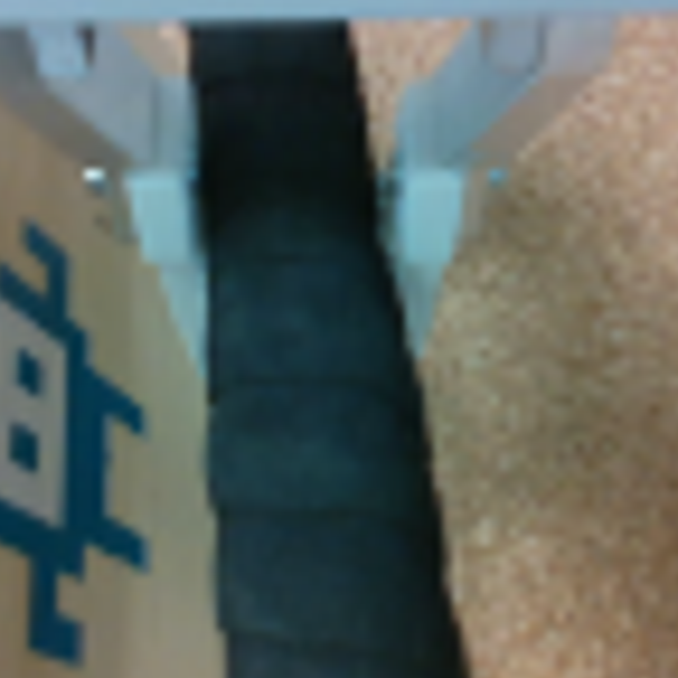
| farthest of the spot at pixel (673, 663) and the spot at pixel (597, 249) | The spot at pixel (597, 249). |
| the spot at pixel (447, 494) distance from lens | 28.1 cm. |
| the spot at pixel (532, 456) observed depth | 27.7 cm. |
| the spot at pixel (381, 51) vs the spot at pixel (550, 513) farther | The spot at pixel (381, 51). |
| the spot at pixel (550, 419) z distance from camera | 28.0 cm. |
